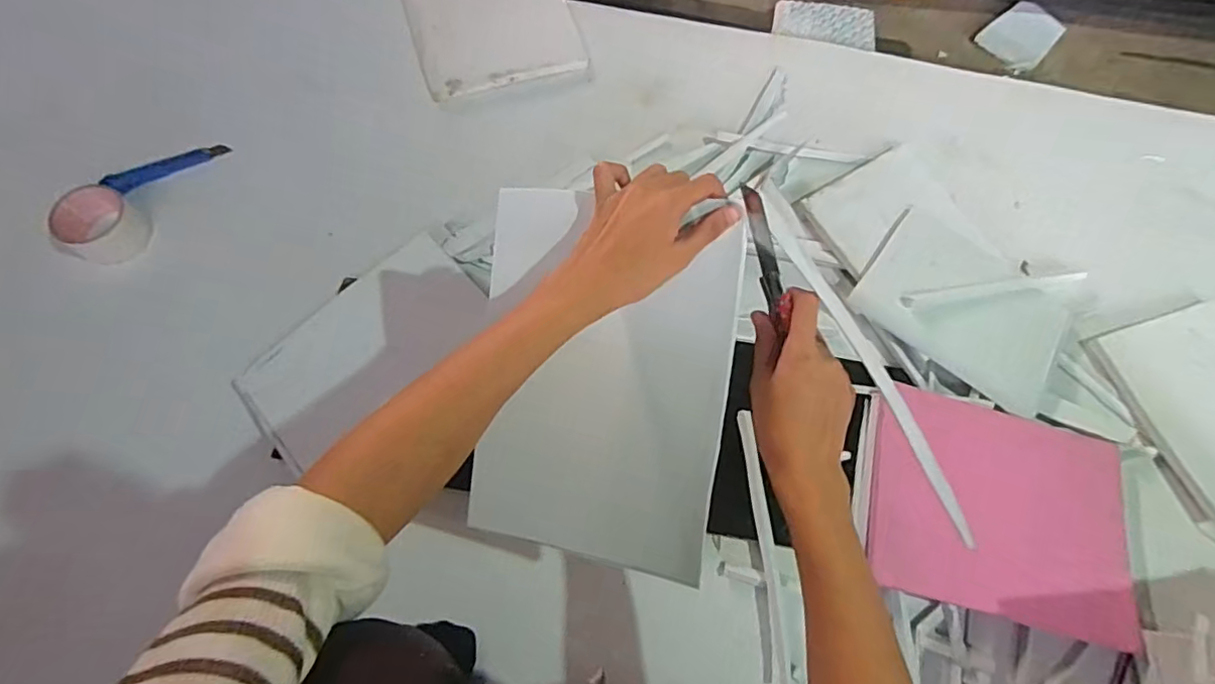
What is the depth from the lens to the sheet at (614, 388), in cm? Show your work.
Edges: (587, 191), (536, 542)
Physical size across the line of sight ≈ 26.1 cm
Size in the image = sqrt((587 - 536)^2 + (542 - 191)^2) = 355 px
Focal length ≈ 580 px
Distance from the camera = focal length * physical size / size in the image = 580 * 26.1 / 355 = 42.6 cm
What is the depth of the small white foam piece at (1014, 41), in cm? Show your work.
Edges: (1041, 6), (998, 60)
Physical size across the line of sight ≈ 11.6 cm
Size in the image = sqrt((1041 - 998)^2 + (60 - 6)^2) = 69 px
Distance from the camera = focal length * physical size / size in the image = 580 * 11.6 / 69 = 97.5 cm
